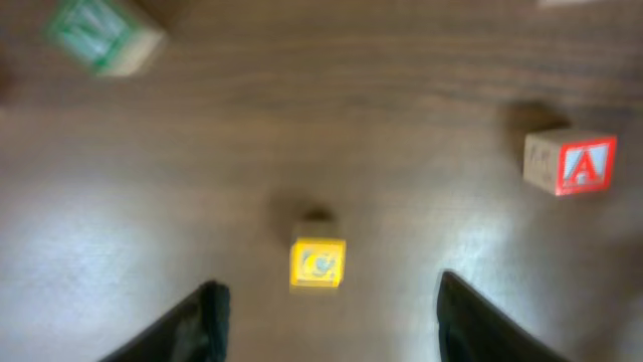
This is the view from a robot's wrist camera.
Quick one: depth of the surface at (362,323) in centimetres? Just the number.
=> 22.7
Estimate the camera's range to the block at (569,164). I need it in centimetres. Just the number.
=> 16.6
